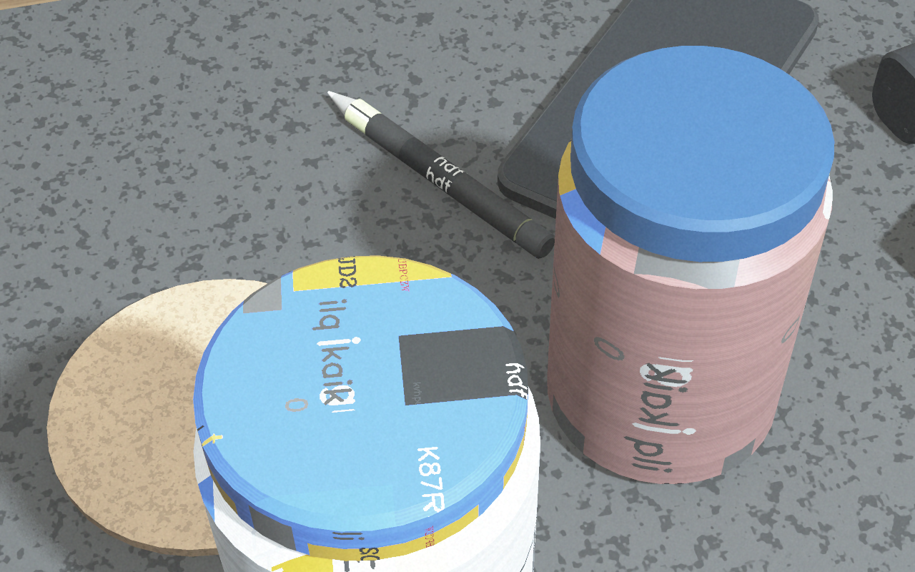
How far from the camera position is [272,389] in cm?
27.5

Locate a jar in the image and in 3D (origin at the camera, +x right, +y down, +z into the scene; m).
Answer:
[367,425], at (-0.017, 0.026, 0.269)

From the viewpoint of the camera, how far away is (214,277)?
0.486 m

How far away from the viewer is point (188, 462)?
436 mm

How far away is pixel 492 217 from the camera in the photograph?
1.610 ft

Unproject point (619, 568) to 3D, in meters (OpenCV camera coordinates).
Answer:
(0.046, 0.081, 0.416)

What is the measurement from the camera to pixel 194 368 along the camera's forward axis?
457mm

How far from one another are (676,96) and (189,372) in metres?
0.182

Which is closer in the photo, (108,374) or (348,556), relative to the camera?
(348,556)

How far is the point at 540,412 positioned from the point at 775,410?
0.071 m

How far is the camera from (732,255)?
1.147ft

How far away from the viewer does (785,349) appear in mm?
396

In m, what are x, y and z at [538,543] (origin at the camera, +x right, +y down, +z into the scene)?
(0.024, 0.075, 0.421)

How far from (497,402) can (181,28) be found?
33.7 cm

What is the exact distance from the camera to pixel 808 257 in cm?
36.3

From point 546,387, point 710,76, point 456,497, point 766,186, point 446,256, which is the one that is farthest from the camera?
point 446,256

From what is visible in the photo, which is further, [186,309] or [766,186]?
[186,309]

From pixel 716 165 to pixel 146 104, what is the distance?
10.25 inches
